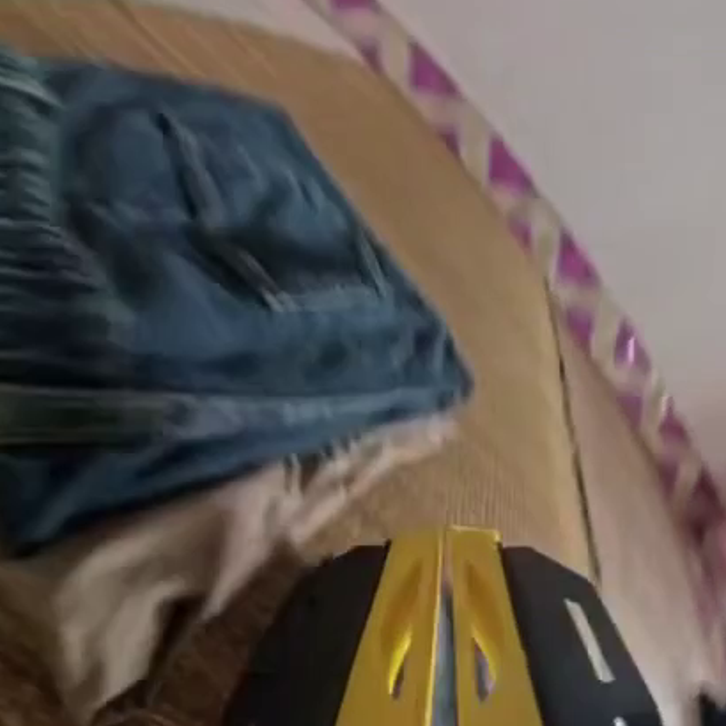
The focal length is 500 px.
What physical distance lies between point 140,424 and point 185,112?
10.59 inches

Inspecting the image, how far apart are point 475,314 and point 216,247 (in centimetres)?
67.5

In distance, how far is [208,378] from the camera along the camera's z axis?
0.205 metres

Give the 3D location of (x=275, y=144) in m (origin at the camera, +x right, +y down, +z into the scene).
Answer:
(-0.080, -0.195, 0.438)

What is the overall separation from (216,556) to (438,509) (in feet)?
0.883

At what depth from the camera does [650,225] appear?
1.831m

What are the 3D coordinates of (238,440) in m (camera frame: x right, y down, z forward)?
(-0.060, 0.034, 0.236)

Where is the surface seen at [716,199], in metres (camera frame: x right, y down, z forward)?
(1.345, -0.766, 1.699)

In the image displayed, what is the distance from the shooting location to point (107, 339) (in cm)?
16.2

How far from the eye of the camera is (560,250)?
1.963 meters

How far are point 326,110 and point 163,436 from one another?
916 millimetres

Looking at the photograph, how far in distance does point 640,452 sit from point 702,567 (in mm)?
732

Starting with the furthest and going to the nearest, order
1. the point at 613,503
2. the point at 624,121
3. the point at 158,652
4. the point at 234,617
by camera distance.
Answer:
the point at 624,121 → the point at 613,503 → the point at 234,617 → the point at 158,652

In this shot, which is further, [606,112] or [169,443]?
[606,112]

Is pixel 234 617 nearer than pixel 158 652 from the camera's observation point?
No

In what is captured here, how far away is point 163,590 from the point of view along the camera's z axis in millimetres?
183

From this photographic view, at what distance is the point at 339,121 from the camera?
0.960 meters

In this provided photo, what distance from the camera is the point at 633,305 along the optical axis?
1989 millimetres

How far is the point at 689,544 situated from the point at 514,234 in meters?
1.576

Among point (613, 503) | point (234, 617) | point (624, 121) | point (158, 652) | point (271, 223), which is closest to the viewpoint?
point (158, 652)

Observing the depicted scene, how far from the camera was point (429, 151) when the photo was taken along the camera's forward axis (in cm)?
148.5

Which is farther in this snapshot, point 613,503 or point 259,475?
point 613,503

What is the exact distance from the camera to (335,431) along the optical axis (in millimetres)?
318
